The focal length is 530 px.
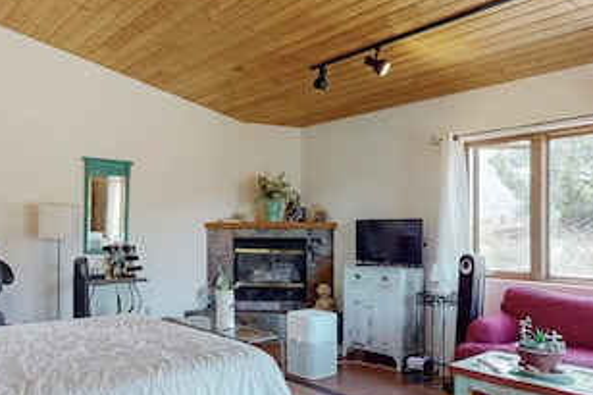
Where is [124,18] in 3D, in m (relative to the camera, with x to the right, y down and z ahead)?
(-1.37, -1.40, 4.16)

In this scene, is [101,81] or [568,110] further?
[101,81]

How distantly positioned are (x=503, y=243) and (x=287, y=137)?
2.77 metres

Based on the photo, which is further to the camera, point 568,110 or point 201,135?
point 201,135

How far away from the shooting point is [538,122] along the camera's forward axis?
4467mm

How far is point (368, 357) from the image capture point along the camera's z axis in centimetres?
528

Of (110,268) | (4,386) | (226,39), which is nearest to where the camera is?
(4,386)

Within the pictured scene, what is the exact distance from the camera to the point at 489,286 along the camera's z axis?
4.77 metres

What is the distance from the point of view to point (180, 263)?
5680mm

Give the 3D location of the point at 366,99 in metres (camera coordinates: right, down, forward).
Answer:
(0.66, -0.95, 5.38)

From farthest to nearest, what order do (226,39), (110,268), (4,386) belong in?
(110,268) → (226,39) → (4,386)

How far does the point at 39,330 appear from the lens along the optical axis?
2.96 meters

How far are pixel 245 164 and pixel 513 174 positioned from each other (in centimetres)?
287

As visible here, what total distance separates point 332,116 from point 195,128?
1519mm

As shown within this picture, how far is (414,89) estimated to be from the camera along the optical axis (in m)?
5.05

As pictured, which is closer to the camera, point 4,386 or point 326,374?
point 4,386

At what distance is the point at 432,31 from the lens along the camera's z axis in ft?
12.9

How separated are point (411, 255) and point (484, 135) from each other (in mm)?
1248

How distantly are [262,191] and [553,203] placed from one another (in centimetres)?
298

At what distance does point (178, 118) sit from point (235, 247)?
5.17 feet

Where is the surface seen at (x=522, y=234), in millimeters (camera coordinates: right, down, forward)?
(1921, 328, 4748)

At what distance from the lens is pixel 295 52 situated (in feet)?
14.5

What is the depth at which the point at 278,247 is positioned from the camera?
607 cm
